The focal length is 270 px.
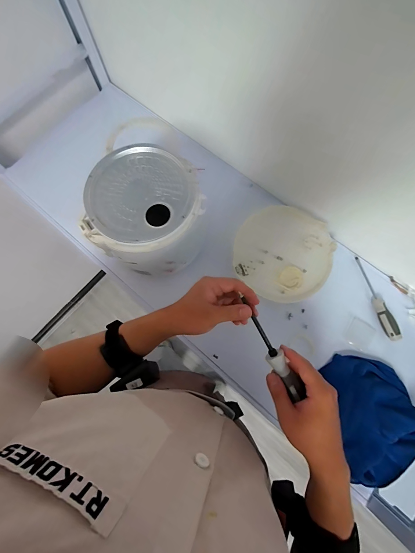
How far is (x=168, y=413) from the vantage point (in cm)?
31.0

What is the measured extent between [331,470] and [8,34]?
3.502 feet

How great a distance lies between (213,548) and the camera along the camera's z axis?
0.20 m

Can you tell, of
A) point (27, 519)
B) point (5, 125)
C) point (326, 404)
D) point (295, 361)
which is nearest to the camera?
point (27, 519)

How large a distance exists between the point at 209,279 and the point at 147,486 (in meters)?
0.25

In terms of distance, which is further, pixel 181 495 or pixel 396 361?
pixel 396 361

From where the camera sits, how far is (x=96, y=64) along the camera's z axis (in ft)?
2.35

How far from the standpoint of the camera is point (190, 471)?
251 millimetres

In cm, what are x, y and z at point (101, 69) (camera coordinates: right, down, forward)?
(-28.9, -56.5, 73.1)

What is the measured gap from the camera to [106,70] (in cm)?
73.5

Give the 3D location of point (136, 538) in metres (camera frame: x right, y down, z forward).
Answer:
(-0.048, 0.174, 0.178)

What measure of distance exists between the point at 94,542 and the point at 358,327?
57.1 cm

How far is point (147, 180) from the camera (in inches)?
18.25

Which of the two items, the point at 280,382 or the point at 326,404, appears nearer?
the point at 326,404

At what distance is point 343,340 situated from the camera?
570 millimetres

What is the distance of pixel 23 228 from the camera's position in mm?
942

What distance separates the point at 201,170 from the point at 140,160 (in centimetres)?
23.0

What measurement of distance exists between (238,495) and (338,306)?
43.5cm

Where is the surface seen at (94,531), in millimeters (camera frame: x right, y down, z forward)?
(-72, 164, 172)

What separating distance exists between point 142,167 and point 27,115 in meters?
0.48

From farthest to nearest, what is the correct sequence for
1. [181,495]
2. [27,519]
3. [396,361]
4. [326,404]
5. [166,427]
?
[396,361]
[326,404]
[166,427]
[181,495]
[27,519]

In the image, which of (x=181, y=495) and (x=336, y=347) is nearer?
(x=181, y=495)

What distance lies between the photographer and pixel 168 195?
45.6cm
